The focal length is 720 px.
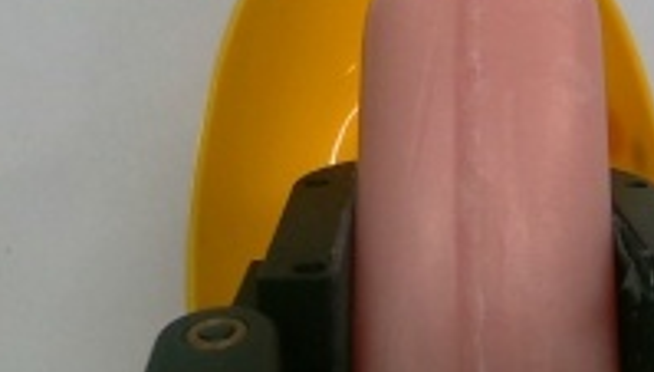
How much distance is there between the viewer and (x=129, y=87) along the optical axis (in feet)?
0.58

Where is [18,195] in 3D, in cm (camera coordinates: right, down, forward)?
(-6.8, 0.3, 17.0)

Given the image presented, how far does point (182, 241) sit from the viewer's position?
6.48 inches

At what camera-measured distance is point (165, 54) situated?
0.18m

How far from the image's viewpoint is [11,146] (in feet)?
0.57

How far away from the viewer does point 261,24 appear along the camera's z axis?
117 mm

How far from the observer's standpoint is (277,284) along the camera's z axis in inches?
2.95

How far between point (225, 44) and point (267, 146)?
1.9 centimetres

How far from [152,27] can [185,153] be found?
0.106ft

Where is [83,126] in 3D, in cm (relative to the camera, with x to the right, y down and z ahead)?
(-5.5, -1.3, 17.4)

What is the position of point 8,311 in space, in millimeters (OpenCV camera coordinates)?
(-68, 27, 163)

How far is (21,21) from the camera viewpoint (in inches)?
7.17

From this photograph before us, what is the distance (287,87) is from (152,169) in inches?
2.25

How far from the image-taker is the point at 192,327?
0.249 ft

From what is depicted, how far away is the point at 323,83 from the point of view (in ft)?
0.43

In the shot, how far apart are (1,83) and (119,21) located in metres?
0.03

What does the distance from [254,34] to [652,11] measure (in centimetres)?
10.8
